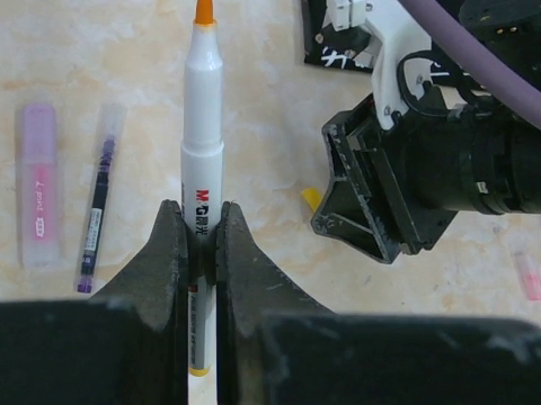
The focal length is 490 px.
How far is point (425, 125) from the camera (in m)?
0.272
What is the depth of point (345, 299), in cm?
37.5
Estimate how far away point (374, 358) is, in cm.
3.2
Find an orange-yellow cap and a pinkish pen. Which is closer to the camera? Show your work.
Orange-yellow cap: at (203, 21), depth ≈ 9.9 cm
Pinkish pen: at (37, 169), depth ≈ 34.0 cm
Depths: 9.9 < 34.0
Closer to the camera: orange-yellow cap
